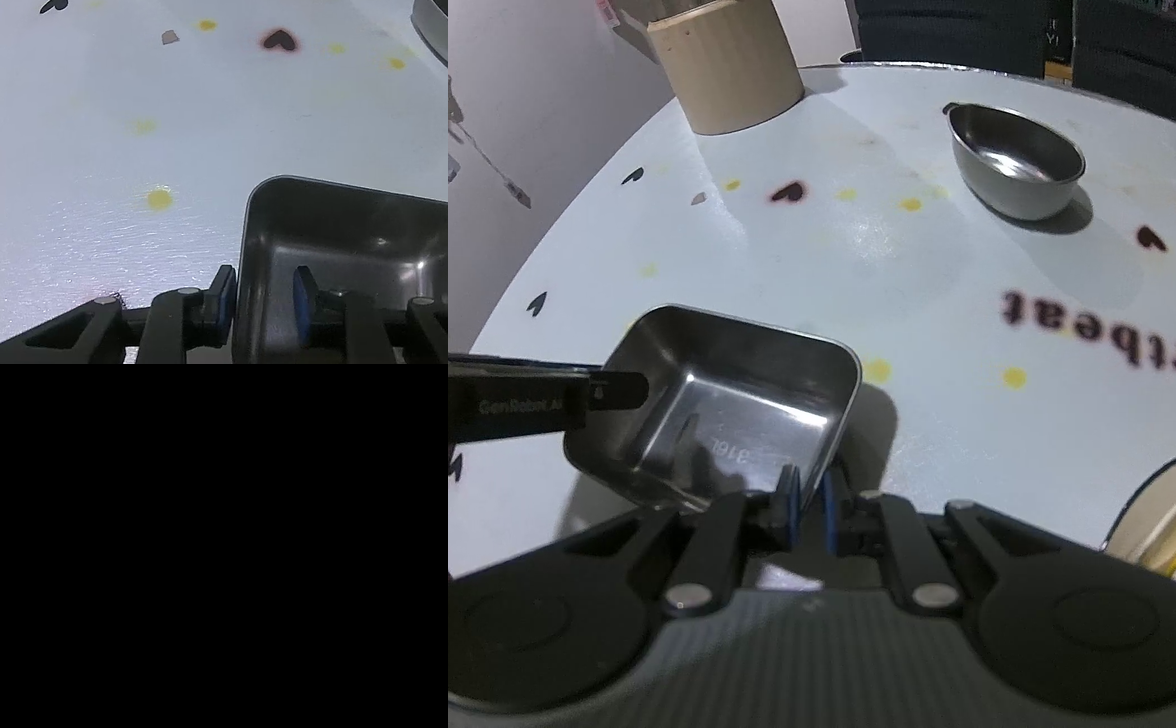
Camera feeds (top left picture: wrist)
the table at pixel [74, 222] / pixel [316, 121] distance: 169 millimetres
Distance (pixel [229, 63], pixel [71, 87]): 118 millimetres
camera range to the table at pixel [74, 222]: 216 millimetres
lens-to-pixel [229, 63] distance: 272 millimetres
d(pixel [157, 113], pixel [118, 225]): 80 millimetres
